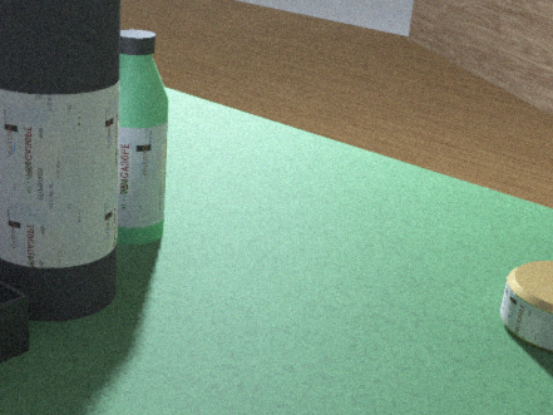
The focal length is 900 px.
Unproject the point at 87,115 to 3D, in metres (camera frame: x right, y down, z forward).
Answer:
(-0.116, -0.056, 0.542)

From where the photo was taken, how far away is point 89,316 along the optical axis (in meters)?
0.595

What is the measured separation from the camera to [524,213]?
84.4 centimetres

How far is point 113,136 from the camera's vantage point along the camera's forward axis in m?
0.570

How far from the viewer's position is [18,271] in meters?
0.571

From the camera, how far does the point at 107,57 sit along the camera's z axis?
54.2cm

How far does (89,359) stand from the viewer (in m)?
0.546

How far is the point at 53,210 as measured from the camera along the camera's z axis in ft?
1.817

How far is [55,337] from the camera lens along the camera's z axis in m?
0.565

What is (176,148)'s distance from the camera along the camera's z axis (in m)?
0.936
